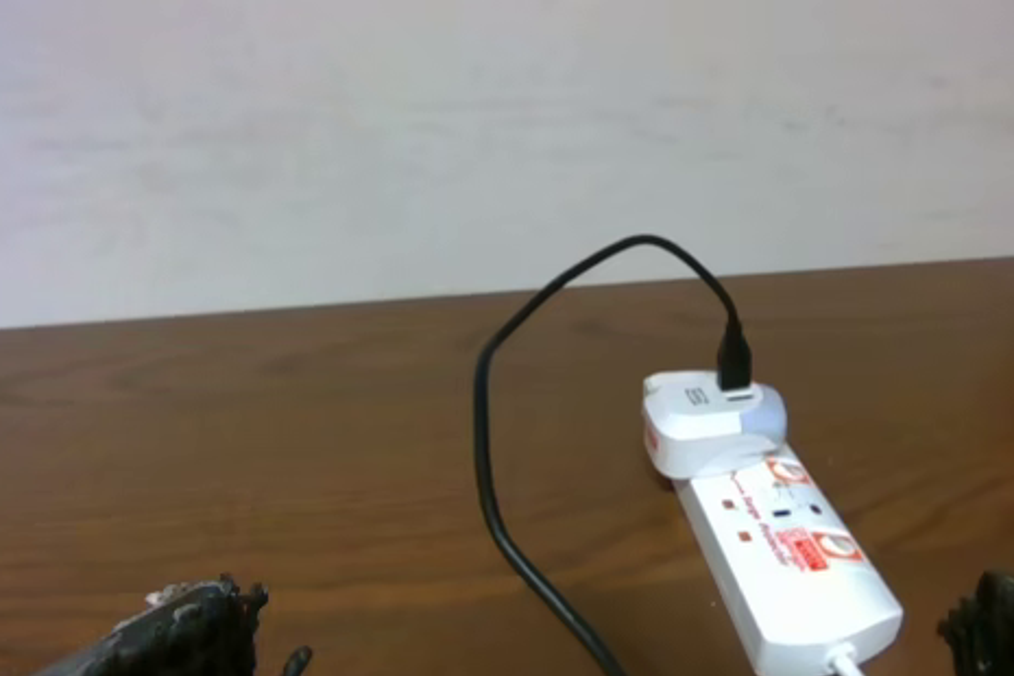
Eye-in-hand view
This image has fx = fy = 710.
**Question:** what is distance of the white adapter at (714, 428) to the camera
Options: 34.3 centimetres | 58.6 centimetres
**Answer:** 34.3 centimetres

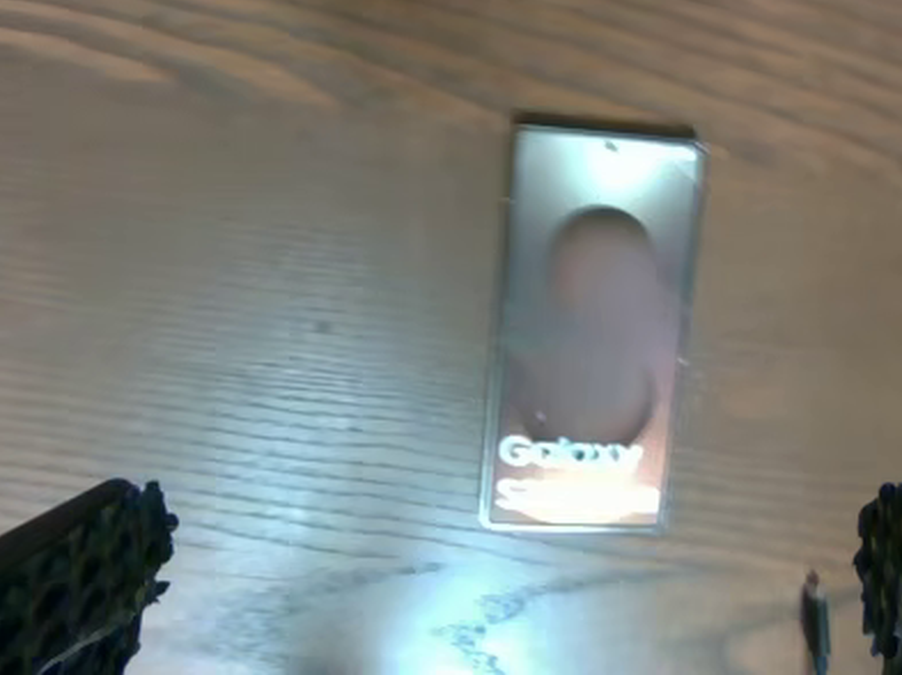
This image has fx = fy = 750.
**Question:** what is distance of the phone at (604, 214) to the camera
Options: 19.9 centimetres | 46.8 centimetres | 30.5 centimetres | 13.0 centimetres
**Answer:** 30.5 centimetres

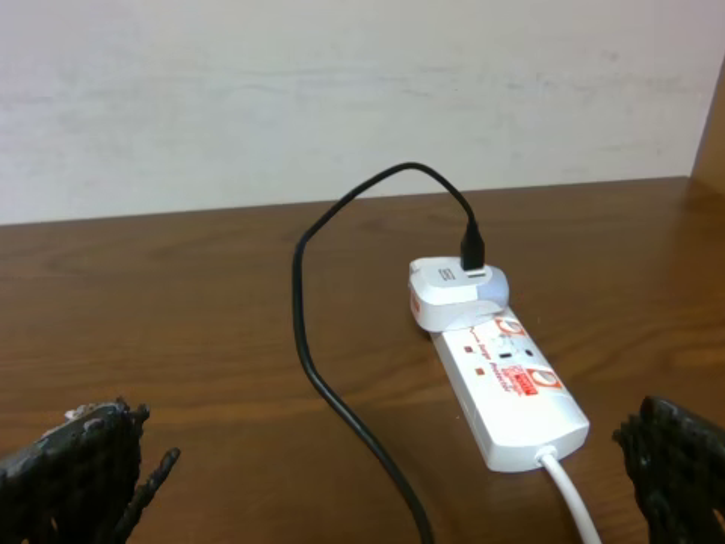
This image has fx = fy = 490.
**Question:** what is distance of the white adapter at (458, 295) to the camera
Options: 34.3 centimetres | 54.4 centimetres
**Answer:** 34.3 centimetres

